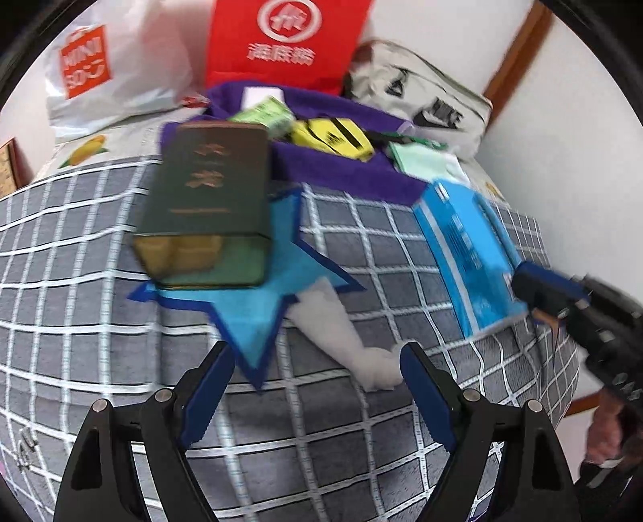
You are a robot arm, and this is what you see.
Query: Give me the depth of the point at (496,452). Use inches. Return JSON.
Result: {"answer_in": 5.4}
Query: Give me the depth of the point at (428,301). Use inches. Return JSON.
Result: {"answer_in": 8.1}
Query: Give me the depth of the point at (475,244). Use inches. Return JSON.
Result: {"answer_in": 7.1}
